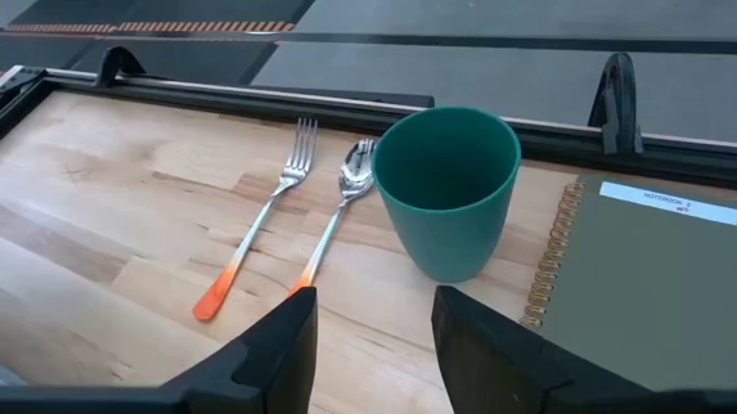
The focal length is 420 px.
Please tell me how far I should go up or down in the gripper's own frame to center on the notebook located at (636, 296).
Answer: down: 2.6 inches
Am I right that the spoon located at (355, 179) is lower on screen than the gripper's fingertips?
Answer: no
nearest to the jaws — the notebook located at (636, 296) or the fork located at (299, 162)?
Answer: the notebook
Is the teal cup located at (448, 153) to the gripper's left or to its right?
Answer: right
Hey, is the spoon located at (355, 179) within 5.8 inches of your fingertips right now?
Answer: no
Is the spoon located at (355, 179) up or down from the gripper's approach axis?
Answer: down
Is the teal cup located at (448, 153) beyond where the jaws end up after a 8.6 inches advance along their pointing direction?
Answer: no
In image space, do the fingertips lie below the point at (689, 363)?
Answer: no
